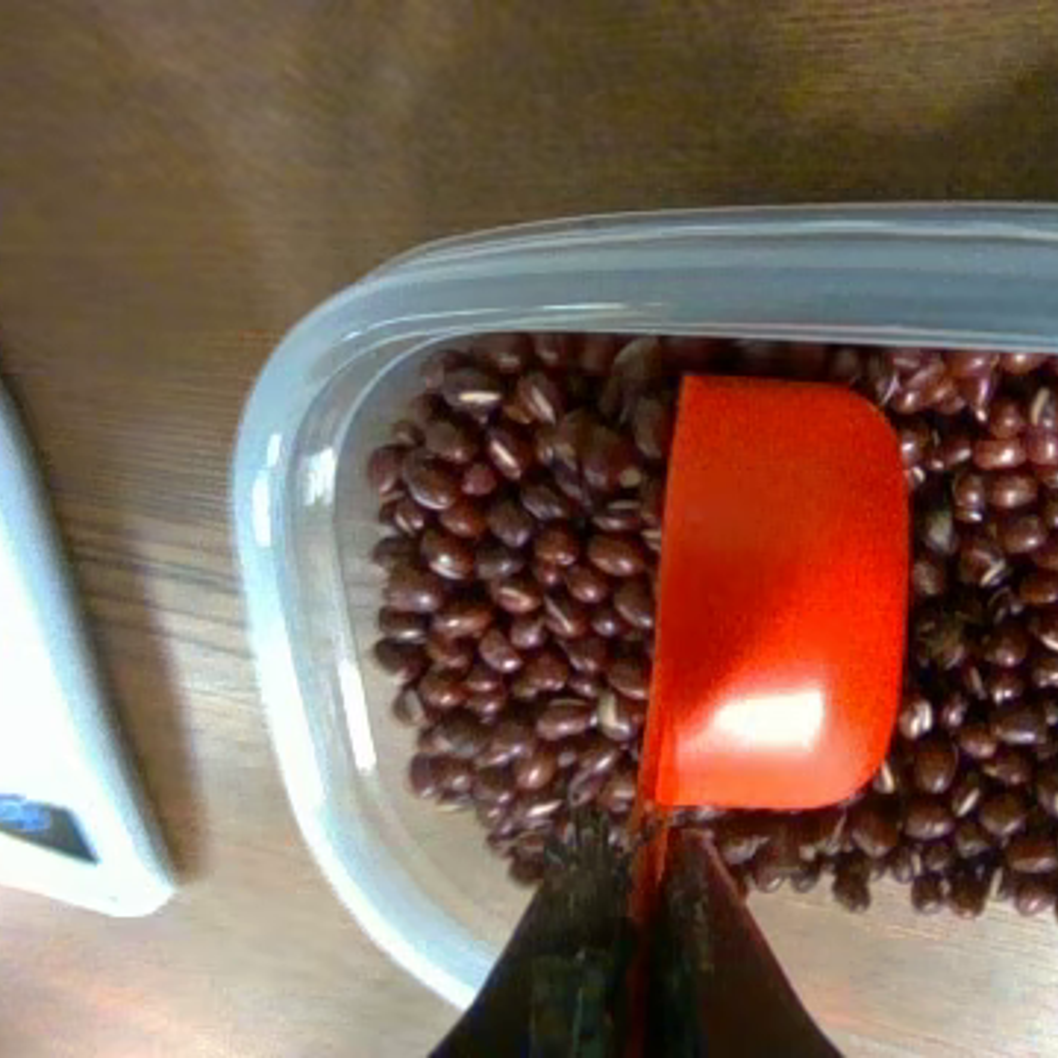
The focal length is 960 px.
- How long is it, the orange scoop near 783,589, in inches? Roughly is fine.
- About 2 inches.
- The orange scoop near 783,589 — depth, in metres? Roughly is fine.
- Somewhere near 0.10 metres.
